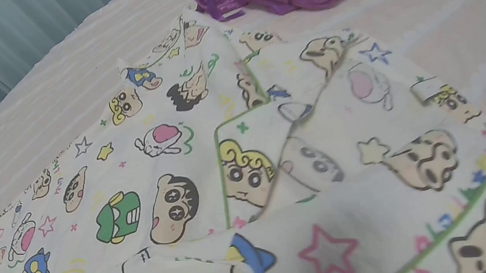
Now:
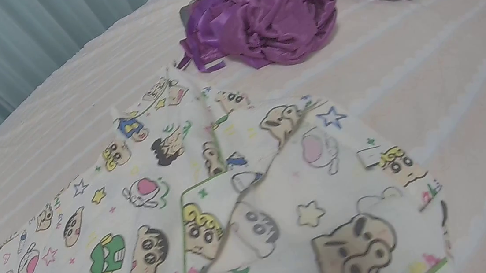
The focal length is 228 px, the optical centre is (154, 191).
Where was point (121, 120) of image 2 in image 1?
[129, 70]
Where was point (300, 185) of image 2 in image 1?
[354, 120]
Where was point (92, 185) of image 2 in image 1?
[96, 142]
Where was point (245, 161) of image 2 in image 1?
[288, 94]
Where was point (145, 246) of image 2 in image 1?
[169, 198]
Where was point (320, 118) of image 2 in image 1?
[364, 54]
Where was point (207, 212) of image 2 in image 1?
[250, 150]
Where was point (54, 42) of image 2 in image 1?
[52, 21]
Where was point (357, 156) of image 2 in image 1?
[411, 91]
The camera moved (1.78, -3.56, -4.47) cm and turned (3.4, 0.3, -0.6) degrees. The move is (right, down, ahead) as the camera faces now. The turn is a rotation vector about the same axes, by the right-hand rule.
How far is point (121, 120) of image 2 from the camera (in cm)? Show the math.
Match in image 1: (129, 70)
Lens distortion: too large to triangulate
Depth ≈ 32.4 cm
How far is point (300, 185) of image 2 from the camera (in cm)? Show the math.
Match in image 1: (354, 120)
Lens distortion: too large to triangulate
Depth ≈ 17.3 cm
